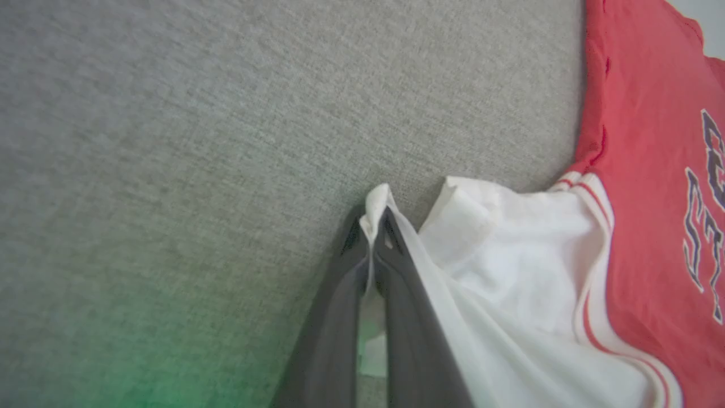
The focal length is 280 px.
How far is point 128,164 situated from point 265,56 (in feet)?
0.149

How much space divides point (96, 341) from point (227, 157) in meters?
0.057

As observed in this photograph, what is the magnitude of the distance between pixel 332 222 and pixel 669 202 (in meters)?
0.194

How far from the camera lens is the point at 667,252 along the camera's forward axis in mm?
145

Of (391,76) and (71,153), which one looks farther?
(391,76)

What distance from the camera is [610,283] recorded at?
0.125 m

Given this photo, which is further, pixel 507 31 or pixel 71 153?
pixel 507 31

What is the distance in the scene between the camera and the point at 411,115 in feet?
0.302

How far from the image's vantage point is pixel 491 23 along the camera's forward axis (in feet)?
0.350

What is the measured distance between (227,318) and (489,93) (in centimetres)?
11.5

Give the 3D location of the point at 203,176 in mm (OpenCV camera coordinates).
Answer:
(-41, -4, 72)

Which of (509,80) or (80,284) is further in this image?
(509,80)

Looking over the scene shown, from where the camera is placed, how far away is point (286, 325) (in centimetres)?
7.8

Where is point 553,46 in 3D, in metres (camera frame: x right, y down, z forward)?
(0.085, -0.064, 0.118)

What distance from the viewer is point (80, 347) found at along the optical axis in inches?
2.51

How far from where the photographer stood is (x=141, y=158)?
2.68 inches

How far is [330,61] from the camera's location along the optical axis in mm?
84
